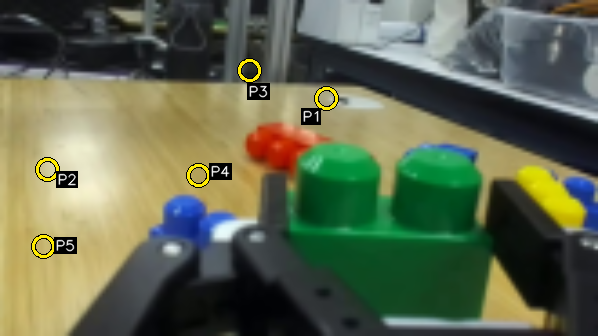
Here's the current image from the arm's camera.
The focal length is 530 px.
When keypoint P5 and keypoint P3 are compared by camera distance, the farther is keypoint P3.
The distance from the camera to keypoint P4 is 48.3 centimeters.
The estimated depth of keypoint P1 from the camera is 86.5 centimeters.
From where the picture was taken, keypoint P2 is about 46.3 centimeters away.
